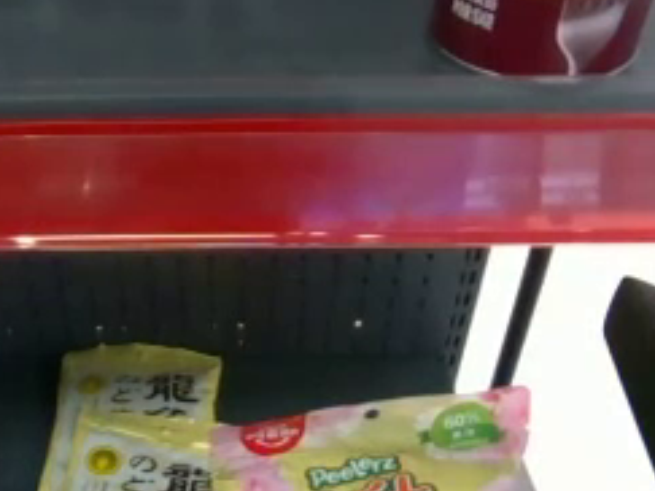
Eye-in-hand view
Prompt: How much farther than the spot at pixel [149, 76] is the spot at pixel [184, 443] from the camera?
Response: 37.9 centimetres.

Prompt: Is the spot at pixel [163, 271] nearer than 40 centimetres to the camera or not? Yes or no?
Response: No.

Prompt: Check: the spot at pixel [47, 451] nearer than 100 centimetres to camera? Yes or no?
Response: Yes.

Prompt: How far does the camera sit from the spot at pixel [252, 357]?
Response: 77.3 centimetres.

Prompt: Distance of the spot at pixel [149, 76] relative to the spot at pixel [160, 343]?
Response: 51.0 centimetres.

